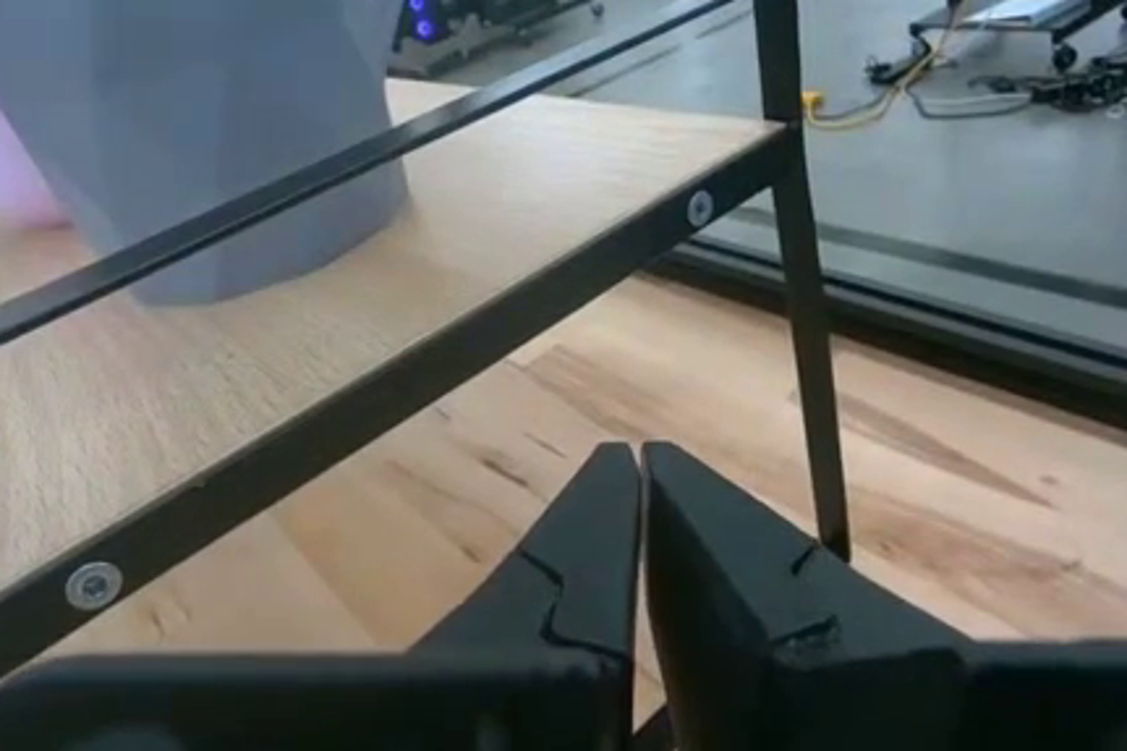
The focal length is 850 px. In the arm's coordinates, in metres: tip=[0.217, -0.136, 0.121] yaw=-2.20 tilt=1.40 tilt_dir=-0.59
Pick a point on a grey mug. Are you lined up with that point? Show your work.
Grey mug: at (145, 45)
Where the gripper would land if lowered straight down: (633, 471)
Gap right in the image ≈ -0.074 m
Gap up in the image ≈ 0.067 m
Image right, in the arm's axes = (cos(yaw), sin(yaw)) = (cos(-2.20), sin(-2.20)) = (-0.589, -0.808)
Image up, in the arm's axes = (-sin(yaw), cos(yaw)) = (0.808, -0.589)
Move = gap right · image right + gap up · image up = -0.074 · (-0.589, -0.808) + 0.067 · (0.808, -0.589) = (0.098, 0.020) m
Goal = tip + move = (0.217, -0.136) + (0.098, 0.020) = (0.315, -0.116) m
Length of the move = √(0.098² + 0.020²) = 0.100 m
Lined up (within 0.02 m)? 0.100 ≥ 0.02, so no
